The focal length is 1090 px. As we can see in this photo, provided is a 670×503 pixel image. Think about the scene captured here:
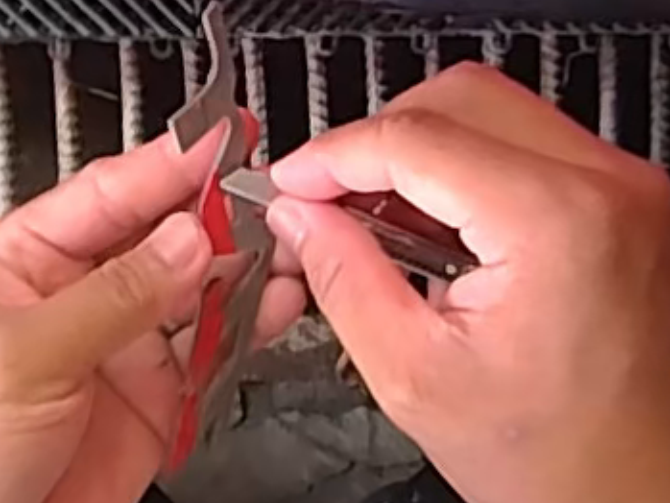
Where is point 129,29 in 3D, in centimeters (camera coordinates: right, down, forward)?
(-15.0, -16.2, 79.3)

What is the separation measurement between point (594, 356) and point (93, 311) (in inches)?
5.02

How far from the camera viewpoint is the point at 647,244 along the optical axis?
0.256 m

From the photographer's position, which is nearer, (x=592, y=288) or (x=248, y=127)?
(x=592, y=288)

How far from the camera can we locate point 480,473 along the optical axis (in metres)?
0.271

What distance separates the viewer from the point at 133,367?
327mm

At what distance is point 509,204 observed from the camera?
25.3 centimetres

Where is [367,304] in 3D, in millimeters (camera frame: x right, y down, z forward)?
(8, 14, 280)

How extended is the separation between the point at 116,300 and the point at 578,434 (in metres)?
0.123

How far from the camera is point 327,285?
287mm

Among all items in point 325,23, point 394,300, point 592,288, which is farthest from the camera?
point 325,23

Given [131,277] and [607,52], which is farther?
[607,52]

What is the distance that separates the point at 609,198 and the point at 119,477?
163 millimetres

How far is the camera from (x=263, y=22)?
0.801 metres

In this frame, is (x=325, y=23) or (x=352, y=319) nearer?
(x=352, y=319)

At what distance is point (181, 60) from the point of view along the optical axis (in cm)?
80.5

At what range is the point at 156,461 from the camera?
328mm

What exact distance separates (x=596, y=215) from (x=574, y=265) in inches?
0.47

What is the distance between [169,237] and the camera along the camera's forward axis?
11.77 inches

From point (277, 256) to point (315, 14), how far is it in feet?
1.701

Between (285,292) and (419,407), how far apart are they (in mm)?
66

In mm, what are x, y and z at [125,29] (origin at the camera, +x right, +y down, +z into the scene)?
(-153, -162, 793)

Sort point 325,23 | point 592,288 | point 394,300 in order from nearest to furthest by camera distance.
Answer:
point 592,288
point 394,300
point 325,23
